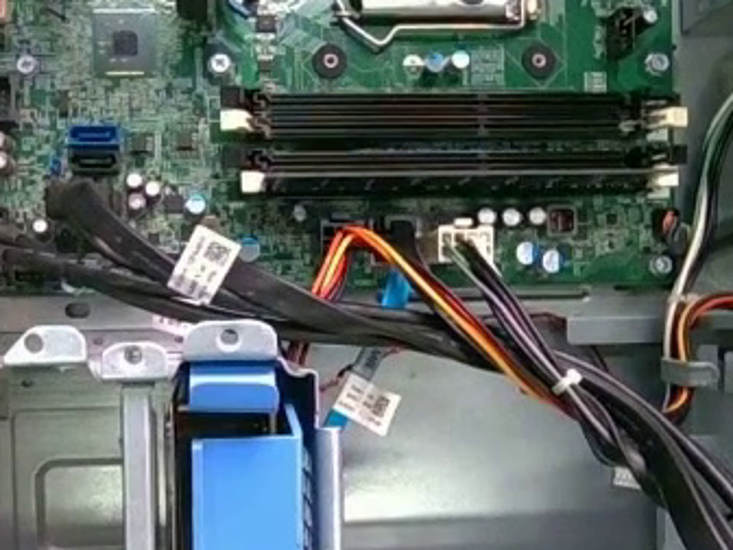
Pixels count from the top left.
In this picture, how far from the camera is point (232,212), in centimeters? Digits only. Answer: 29.8
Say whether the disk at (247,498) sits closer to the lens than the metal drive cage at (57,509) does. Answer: yes
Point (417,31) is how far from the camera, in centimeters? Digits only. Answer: 31.3
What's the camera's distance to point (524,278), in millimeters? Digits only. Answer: 320
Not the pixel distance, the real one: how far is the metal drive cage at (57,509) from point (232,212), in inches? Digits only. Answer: 4.9
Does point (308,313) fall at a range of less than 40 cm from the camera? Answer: yes
